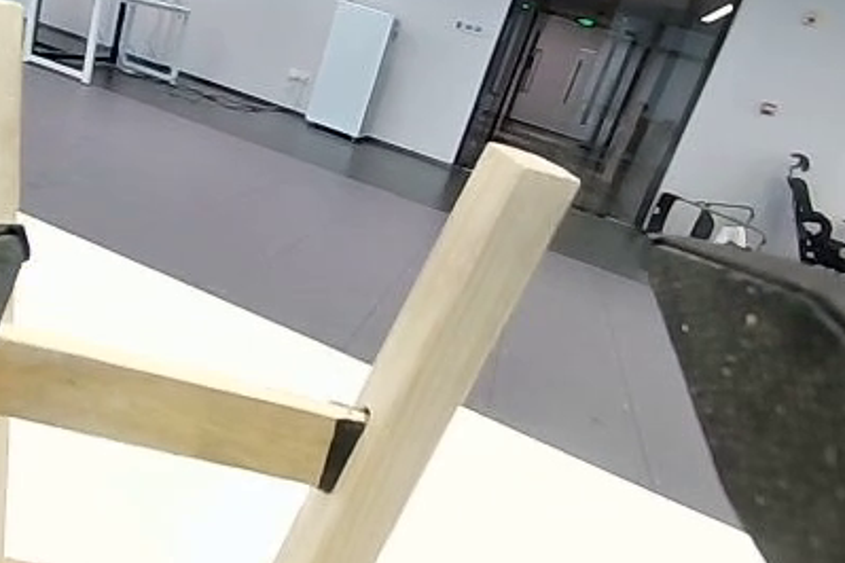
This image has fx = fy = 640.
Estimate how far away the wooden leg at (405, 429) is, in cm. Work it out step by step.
Actual size ≈ 2.6 cm
Edge pixels: (359, 405), (436, 445)
Size in pixels = sqrt((436 - 359)^2 + (445 - 405)^2) = 87 px
Depth = focal length * actual size / size in pixels = 640 * 2.6 / 87 = 19.1 cm
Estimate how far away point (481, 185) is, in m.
0.187
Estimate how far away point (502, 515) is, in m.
0.387
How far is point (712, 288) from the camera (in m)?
0.079
